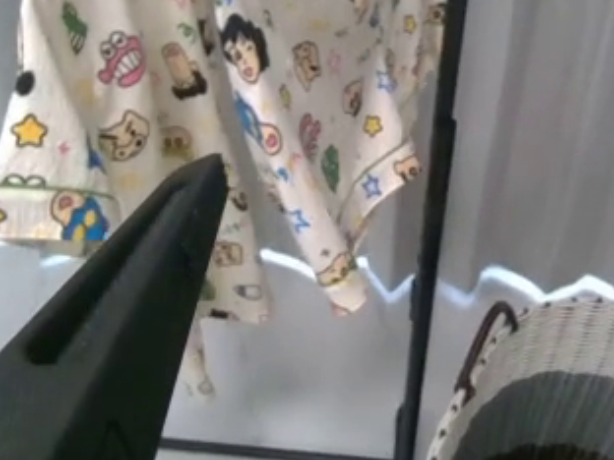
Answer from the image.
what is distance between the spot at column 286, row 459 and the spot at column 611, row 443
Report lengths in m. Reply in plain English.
Straight-line distance, the spot at column 286, row 459 to the spot at column 611, row 443: 0.557 metres.

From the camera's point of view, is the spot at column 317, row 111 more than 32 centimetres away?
Yes.

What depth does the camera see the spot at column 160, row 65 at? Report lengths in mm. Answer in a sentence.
Relative to the camera, the spot at column 160, row 65 sits at a depth of 681 millimetres.

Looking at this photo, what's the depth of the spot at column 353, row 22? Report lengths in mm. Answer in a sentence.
From the lens, the spot at column 353, row 22 is about 594 millimetres away.

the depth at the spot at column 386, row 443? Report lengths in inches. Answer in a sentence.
The spot at column 386, row 443 lies at roughly 47.1 inches from the camera.

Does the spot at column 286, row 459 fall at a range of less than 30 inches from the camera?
No.

